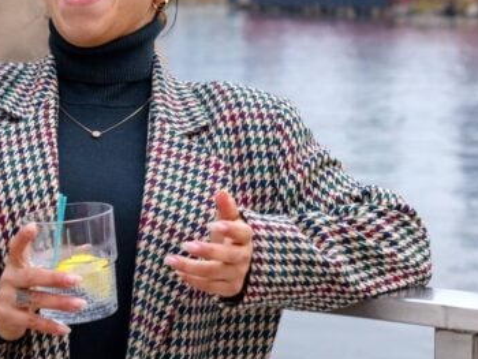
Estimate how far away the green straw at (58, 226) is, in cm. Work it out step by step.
Opposite edges: (62, 193), (55, 267)
Real size: about 7.3 cm
Size in pixels = sqrt((62 - 55)^2 + (267 - 193)^2) = 74 px
Focal length: about 1440 px
Depth = focal length * real size / size in pixels = 1440 * 7.3 / 74 = 142.1 cm
